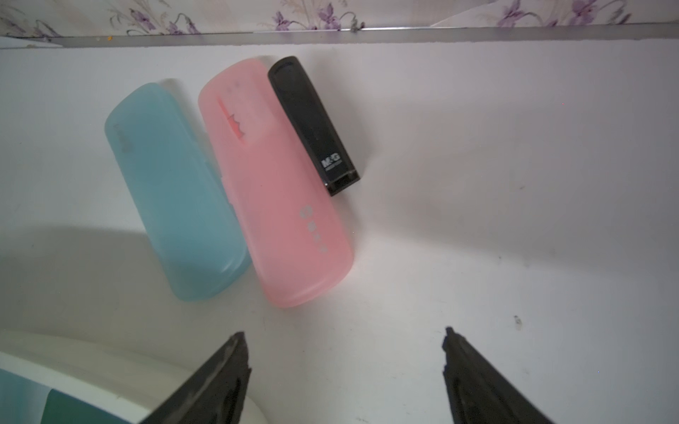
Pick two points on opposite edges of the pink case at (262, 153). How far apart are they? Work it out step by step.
Actual size ≈ 22.1 cm
Endpoints: (228, 68), (319, 295)
Size in the image = √((319 - 228)² + (295 - 68)²) = 245 px
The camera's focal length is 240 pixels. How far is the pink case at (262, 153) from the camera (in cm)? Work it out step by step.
Depth = focal length × actual size / size in the image = 240 × 22.1 / 245 = 21.6 cm
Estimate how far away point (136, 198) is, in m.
0.22
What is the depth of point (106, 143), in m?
0.26
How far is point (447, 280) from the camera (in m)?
0.17
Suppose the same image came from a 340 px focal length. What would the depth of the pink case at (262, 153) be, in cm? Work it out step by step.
Depth = focal length × actual size / size in the image = 340 × 22.1 / 245 = 30.7 cm
